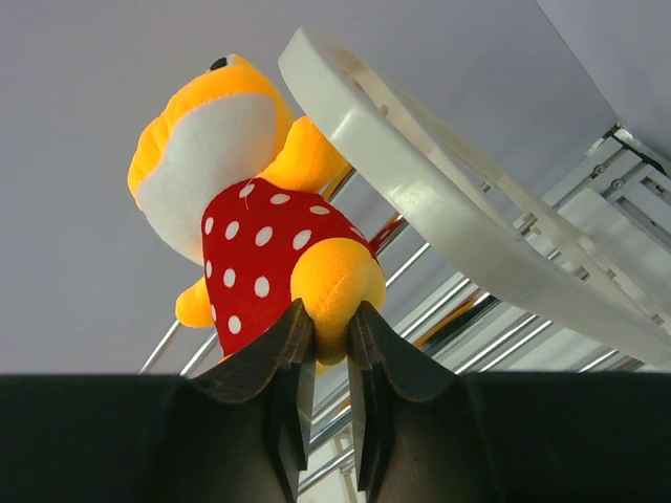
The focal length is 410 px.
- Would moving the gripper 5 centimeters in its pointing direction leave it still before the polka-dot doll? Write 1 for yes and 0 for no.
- 1
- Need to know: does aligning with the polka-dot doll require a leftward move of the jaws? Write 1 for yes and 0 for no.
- 1
